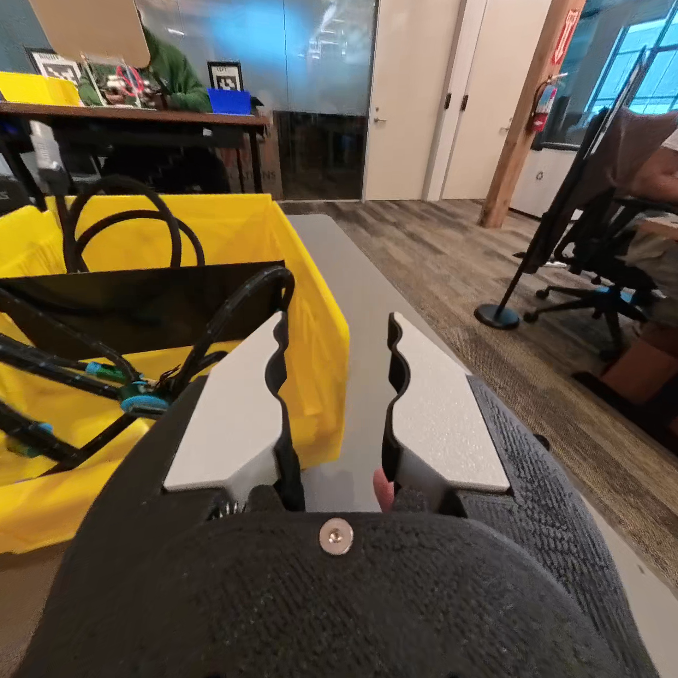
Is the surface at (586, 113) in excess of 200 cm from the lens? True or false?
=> True
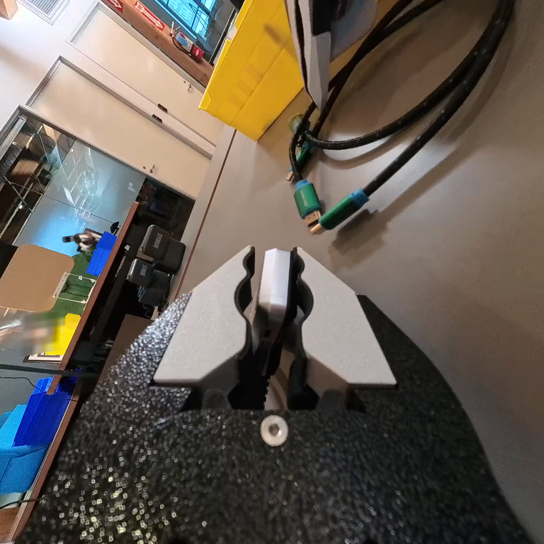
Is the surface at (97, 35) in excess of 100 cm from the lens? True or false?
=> True
